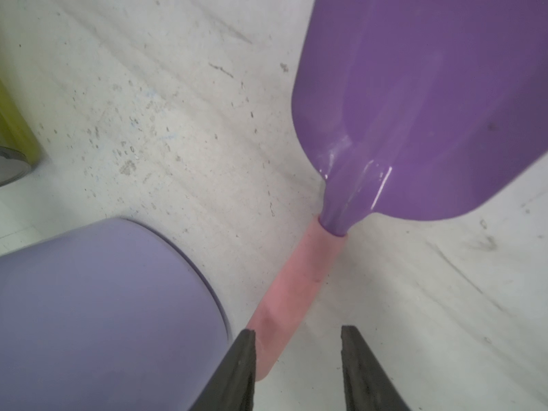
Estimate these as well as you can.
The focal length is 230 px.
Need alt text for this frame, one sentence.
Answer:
A purple shovel with a pink handle lies on a scuffed pale surface, with dark gripper tips at the bottom edge.
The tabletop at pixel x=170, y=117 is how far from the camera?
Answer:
From the viewpoint of this photo, the tabletop at pixel x=170, y=117 is 12.1 cm away.
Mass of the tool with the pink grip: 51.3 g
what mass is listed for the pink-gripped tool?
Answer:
51.3 g
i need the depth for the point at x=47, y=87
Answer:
The photo places the point at x=47, y=87 at a depth of 15.7 cm.
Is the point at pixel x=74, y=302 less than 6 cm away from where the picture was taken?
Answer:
nope
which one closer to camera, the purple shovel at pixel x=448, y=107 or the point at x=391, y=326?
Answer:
Of the purple shovel at pixel x=448, y=107 and the point at x=391, y=326, the lower depth value goes to the purple shovel at pixel x=448, y=107.
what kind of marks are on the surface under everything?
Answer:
It has dark specks, scuffs and streaky scratches.
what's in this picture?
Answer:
A wrist-camera view shows a purple scoop-like tool with a pink grip on a worn light surface, beside a rounded lavender object and part of a yellow-green item.
